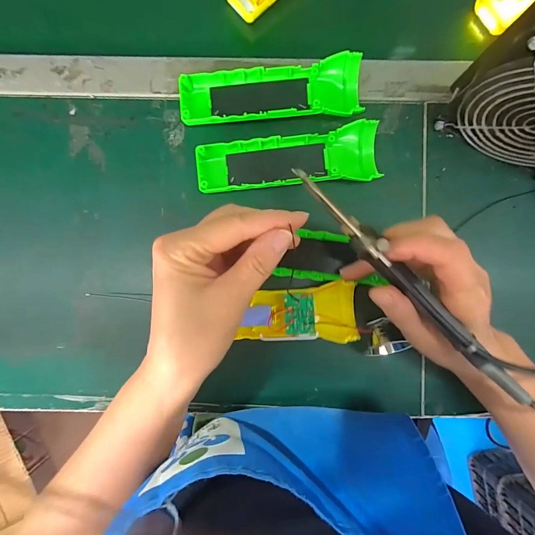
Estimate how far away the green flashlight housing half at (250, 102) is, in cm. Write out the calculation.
Edges: (179, 93), (358, 82)
True size ≈ 16.4 cm
Apparent size = √((358 - 179)² + (93 - 82)²) = 179 px
Focal length ≈ 300 px
Distance = focal length × true size / apparent size = 300 × 16.4 / 179 = 27.5 cm
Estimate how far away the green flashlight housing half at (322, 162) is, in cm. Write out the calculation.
Edges: (195, 163), (375, 147)
True size ≈ 16.5 cm
Apparent size = √((375 - 195)² + (163 - 147)²) = 181 px
Distance = focal length × true size / apparent size = 300 × 16.5 / 181 = 27.3 cm
